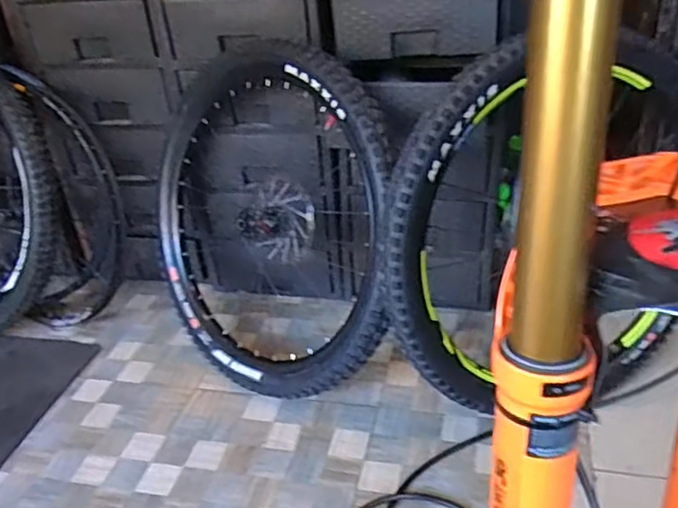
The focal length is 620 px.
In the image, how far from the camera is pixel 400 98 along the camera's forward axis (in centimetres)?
105.8

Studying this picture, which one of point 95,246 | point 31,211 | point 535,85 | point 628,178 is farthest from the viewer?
point 95,246

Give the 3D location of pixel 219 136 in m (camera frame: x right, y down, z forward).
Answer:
(-0.262, -0.257, 1.377)

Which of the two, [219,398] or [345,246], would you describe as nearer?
[219,398]

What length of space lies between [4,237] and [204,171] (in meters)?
0.634

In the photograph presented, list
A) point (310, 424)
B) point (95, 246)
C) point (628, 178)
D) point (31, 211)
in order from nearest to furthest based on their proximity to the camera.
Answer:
point (628, 178)
point (310, 424)
point (31, 211)
point (95, 246)

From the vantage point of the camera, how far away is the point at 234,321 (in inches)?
56.03

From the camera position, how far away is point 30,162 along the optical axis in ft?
4.437

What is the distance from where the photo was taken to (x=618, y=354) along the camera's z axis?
1167mm

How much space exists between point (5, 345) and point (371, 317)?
3.213 ft

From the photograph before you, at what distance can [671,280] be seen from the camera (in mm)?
275

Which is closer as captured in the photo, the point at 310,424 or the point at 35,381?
the point at 310,424

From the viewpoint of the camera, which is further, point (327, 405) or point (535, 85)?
point (327, 405)

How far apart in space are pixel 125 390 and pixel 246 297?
1.254 ft

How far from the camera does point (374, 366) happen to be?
1.345m

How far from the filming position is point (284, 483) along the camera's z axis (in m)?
1.123

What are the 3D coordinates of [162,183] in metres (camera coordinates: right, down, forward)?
(-0.393, -0.157, 1.411)

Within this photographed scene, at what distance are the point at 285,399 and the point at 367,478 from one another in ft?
0.770

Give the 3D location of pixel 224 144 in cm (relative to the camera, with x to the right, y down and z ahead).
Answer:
(-25.4, -24.4, 140.2)

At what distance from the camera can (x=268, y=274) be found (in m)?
1.315

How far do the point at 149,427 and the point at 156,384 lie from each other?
12.8cm

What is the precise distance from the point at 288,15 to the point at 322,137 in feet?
0.871

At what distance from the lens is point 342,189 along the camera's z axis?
1432mm
